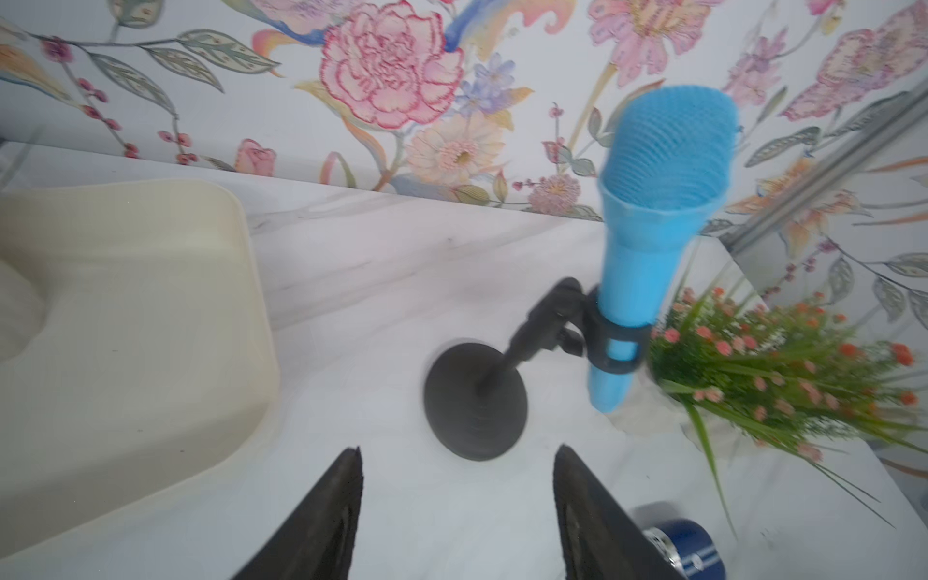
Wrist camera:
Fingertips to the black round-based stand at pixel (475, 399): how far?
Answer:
Approximately 24.0cm
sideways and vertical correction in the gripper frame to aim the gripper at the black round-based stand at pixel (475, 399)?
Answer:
1.6cm to the right and 15.8cm down
